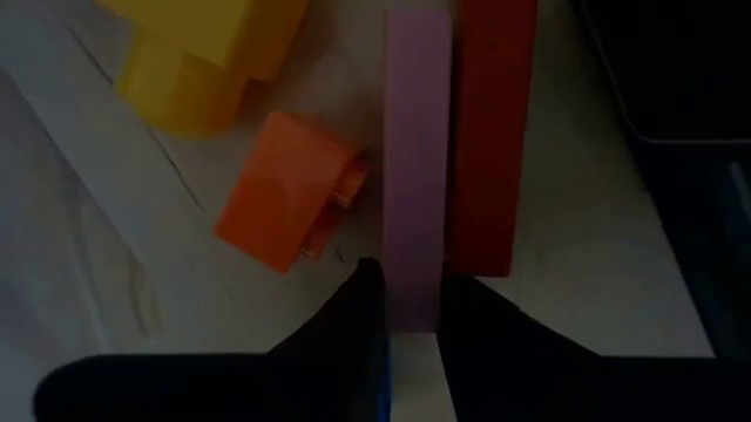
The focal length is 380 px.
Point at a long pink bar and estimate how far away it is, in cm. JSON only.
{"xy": [418, 33], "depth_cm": 8.2}
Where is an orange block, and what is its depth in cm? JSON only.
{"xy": [300, 182], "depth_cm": 9.2}
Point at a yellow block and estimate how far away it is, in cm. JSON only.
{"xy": [236, 33], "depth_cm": 8.1}
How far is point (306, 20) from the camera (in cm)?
10.7
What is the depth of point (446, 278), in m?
0.094
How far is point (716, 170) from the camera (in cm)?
10.3
